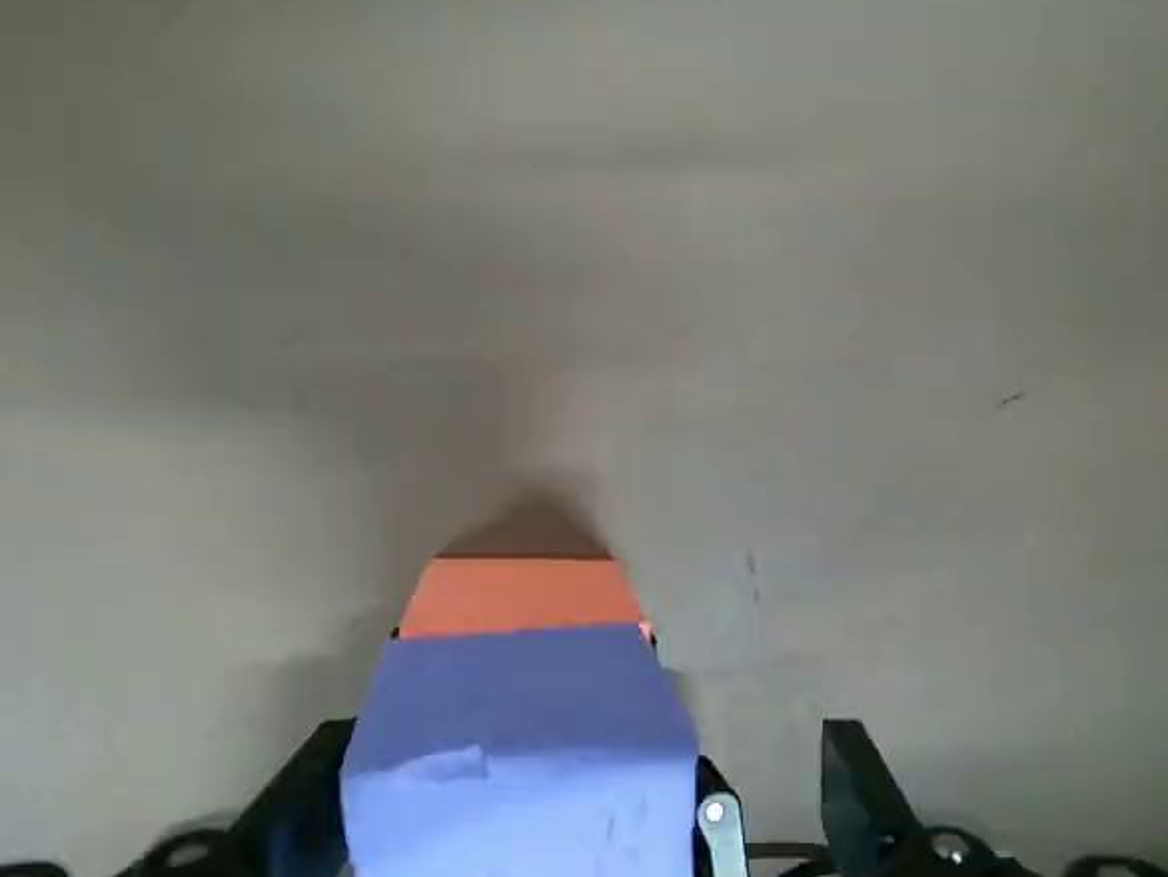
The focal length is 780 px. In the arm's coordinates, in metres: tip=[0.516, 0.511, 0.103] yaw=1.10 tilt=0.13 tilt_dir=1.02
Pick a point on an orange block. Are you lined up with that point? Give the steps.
Orange block: at (468, 596)
Where the gripper would land: (599, 725)
Gap right in the image ≈ -0.029 m
Gap up in the image ≈ 0.013 m
Image right, in the arm's axes = (cos(yaw), sin(yaw)) = (cos(1.10), sin(1.10)) = (0.454, 0.891)
Image up, in the arm's axes = (-sin(yaw), cos(yaw)) = (-0.891, 0.454)
Move = gap right × image right + gap up × image up = -0.029 × (0.454, 0.891) + 0.013 × (-0.891, 0.454) = (-0.025, -0.020) m
New position = tip + move = (0.516, 0.511) + (-0.025, -0.020) = (0.491, 0.491) m
Length of the move = √((-0.025)² + (-0.020)²) = 0.032 m
Lined up (within 0.02 m)? 0.032 ≥ 0.02, so no
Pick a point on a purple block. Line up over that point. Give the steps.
Purple block: at (522, 766)
Where the gripper would land: (599, 725)
Gap right in the image ≈ -0.014 m
Gap up in the image ≈ 0.013 m (as if seen from straight overhead; perspective puts the point's pixel below the landing spot)
Image right, in the arm's axes = (cos(yaw), sin(yaw)) = (cos(1.10), sin(1.10)) = (0.454, 0.891)
Image up, in the arm's axes = (-sin(yaw), cos(yaw)) = (-0.891, 0.454)
Move = gap right × image right + gap up × image up = -0.014 × (0.454, 0.891) + 0.013 × (-0.891, 0.454) = (-0.018, -0.007) m
New position = tip + move = (0.516, 0.511) + (-0.018, -0.007) = (0.498, 0.504) m
Length of the move = √((-0.018)² + (-0.007)²) = 0.019 m
Lined up already (within 0.02 m)? 0.019 < 0.02, so yes
